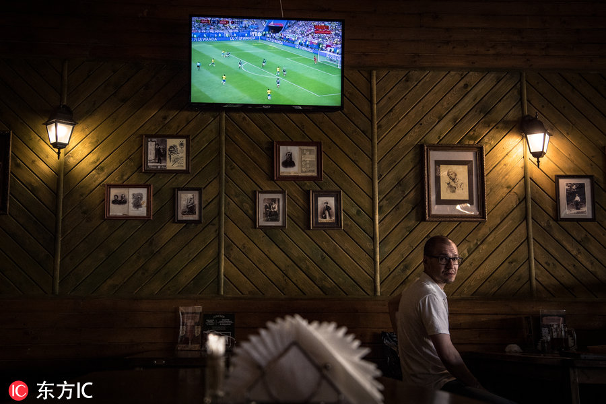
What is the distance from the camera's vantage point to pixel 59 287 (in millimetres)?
4758

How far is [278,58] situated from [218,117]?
747 millimetres

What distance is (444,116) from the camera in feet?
17.2

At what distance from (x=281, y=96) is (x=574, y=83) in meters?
2.76

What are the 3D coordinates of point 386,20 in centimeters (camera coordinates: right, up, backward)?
(78, 170, -530)

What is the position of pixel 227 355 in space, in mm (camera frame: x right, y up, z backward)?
(-541, -1094, -4055)

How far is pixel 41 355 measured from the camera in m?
4.61

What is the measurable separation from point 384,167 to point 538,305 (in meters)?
1.78

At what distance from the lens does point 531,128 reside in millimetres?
5082

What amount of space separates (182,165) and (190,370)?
7.93 ft

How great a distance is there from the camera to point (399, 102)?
5.22 meters

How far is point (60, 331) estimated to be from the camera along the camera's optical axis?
465 centimetres

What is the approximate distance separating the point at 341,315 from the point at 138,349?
1708mm

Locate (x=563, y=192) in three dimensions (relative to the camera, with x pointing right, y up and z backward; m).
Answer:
(2.36, 0.09, -5.14)

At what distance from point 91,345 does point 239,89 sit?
8.17 feet

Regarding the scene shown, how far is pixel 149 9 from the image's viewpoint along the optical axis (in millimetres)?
5164

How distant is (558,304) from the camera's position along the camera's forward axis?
4.92 meters

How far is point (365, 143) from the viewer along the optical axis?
514 cm
